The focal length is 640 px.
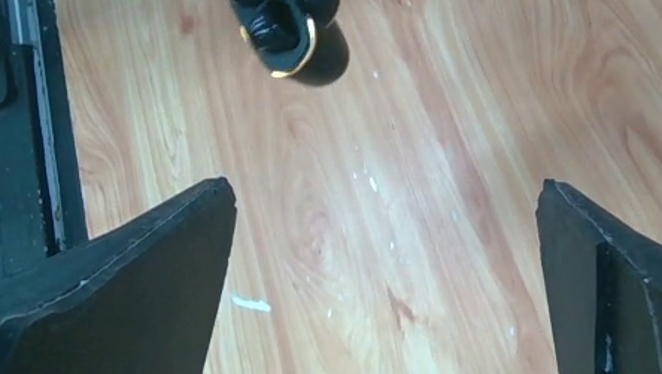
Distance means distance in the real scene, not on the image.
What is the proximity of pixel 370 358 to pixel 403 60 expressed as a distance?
7.01 inches

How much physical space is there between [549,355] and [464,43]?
18.3 centimetres

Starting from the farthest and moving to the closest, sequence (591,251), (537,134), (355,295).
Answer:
(355,295), (537,134), (591,251)

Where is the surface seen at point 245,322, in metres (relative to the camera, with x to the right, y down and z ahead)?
(-0.050, 0.081, 0.409)

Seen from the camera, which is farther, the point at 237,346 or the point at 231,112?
the point at 231,112

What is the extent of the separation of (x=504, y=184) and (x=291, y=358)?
161 millimetres

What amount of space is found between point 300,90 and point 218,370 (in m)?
0.181

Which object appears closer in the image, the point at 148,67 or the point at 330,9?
the point at 330,9

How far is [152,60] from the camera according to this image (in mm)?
487

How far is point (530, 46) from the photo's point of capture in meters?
0.359

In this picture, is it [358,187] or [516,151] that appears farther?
[358,187]

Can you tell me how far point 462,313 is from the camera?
35.1cm

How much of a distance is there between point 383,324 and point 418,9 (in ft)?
0.634

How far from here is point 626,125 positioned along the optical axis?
1.075 feet

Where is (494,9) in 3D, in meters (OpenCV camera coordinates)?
(0.100, -0.108, 0.373)

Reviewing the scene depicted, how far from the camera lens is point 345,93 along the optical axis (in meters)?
0.409

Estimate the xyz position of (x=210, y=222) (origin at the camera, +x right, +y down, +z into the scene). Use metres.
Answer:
(-0.025, 0.007, 0.139)

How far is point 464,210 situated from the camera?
360 millimetres

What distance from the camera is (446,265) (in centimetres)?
35.9

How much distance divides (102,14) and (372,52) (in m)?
0.244

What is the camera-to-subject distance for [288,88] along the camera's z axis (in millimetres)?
428

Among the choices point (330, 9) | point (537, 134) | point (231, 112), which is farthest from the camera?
point (231, 112)

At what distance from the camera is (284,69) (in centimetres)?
20.6
